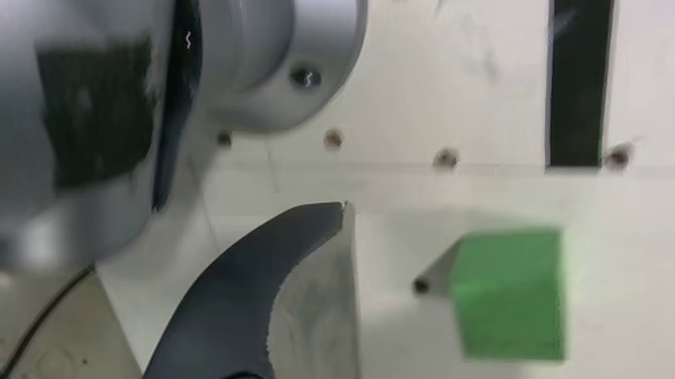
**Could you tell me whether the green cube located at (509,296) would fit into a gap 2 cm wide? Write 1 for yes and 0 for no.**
0

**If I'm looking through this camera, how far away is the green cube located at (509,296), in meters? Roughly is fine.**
0.19

